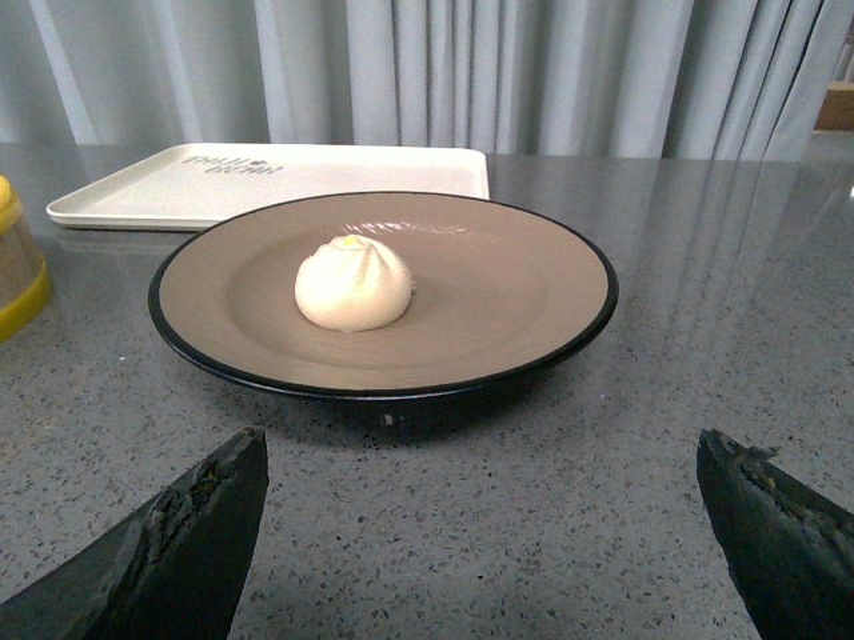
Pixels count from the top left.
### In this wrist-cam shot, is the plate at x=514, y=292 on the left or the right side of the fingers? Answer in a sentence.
With the gripper as reference, the plate at x=514, y=292 sits to the right.

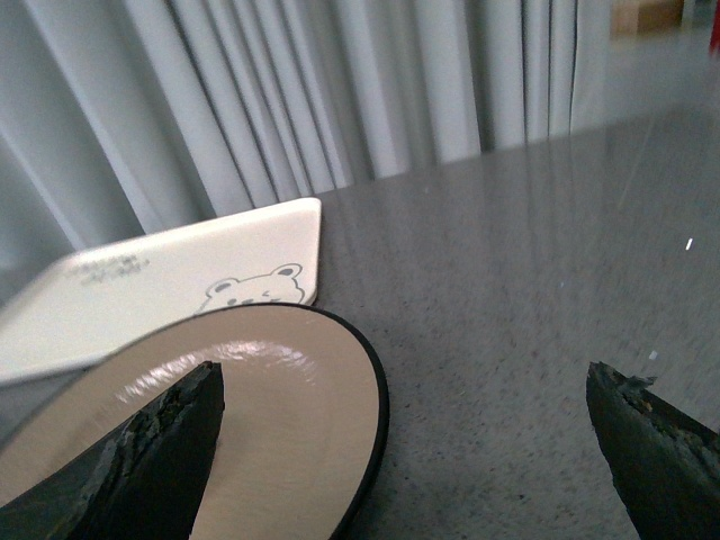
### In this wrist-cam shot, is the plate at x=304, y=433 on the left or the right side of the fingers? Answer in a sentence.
With the gripper as reference, the plate at x=304, y=433 sits to the left.

